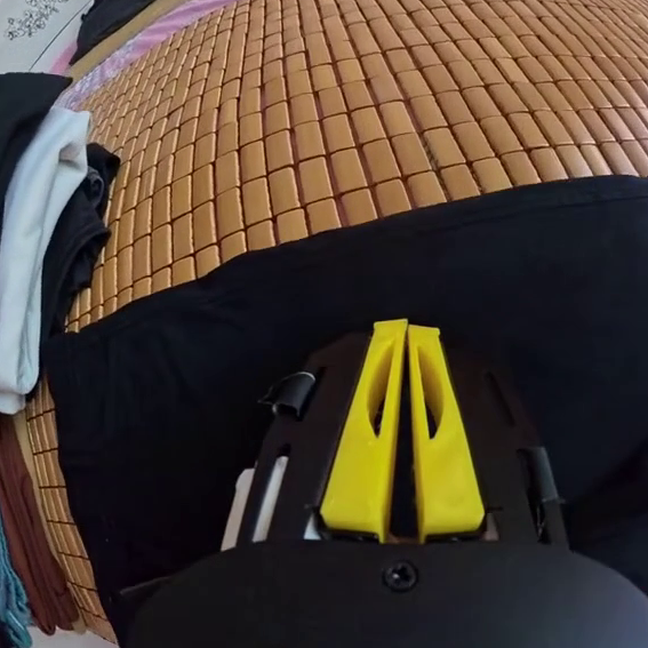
Distance of the spot at (x=326, y=248) from the lens? [centimetres] Number only.
Answer: 20.0
Depth check: which is nearer the camera, the spot at (x=465, y=509) or the spot at (x=274, y=257)?
Answer: spot at (x=465, y=509)
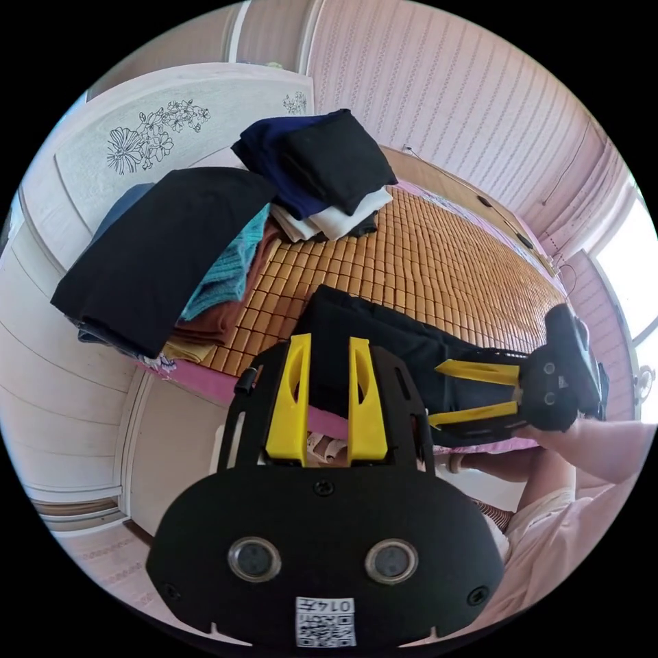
Distance of the spot at (x=484, y=330) from the lens? [centimetres] Number only.
Answer: 39.0
Depth check: which is nearer the camera, the spot at (x=302, y=190) or the spot at (x=277, y=461)?
Answer: spot at (x=277, y=461)
